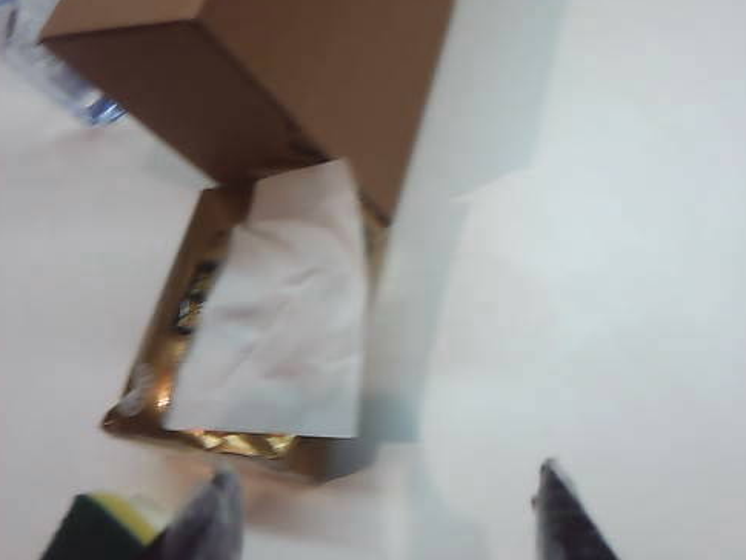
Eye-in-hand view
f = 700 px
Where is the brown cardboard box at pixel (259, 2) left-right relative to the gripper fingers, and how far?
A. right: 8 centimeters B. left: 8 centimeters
B.
